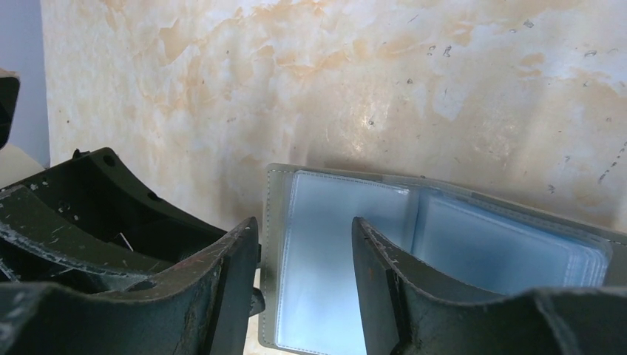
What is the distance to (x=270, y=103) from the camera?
19.7 cm

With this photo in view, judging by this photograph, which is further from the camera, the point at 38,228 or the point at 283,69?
the point at 283,69

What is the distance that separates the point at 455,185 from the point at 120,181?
0.176m

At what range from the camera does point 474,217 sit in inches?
4.59

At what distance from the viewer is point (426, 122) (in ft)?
0.465

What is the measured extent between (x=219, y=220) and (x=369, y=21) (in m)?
0.171

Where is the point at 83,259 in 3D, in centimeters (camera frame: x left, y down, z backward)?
(9.6, 3.3, -13.1)

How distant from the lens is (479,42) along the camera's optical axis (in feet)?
0.411

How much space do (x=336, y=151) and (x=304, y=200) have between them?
43mm

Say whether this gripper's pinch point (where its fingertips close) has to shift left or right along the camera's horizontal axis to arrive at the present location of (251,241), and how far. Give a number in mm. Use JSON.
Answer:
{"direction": "left", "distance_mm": 20}

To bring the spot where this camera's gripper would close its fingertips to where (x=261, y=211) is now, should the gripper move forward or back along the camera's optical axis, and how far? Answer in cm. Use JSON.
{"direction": "forward", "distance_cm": 6.6}

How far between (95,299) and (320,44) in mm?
159

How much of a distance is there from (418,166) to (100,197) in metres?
0.172

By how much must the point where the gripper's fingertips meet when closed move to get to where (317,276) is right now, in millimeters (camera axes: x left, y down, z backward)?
(-6, 24, 4)

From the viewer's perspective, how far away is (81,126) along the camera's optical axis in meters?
0.391

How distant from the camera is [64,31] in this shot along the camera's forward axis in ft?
1.254

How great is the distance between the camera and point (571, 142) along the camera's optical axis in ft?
0.368

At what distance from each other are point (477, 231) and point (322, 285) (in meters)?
0.069

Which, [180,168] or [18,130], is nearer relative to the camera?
[180,168]

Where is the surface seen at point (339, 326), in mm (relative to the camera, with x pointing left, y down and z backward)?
(-12, 67, -145)

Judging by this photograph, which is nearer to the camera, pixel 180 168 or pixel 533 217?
pixel 533 217

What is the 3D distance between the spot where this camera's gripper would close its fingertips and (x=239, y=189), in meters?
0.091

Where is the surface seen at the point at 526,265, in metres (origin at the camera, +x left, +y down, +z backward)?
(-0.072, 0.029, -0.106)

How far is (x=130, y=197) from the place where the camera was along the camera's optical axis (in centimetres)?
17.8

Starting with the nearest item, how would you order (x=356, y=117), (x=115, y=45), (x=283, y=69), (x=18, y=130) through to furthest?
(x=356, y=117) < (x=283, y=69) < (x=115, y=45) < (x=18, y=130)

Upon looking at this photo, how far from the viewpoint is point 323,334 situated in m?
0.147

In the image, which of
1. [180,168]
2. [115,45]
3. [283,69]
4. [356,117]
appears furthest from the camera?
[115,45]
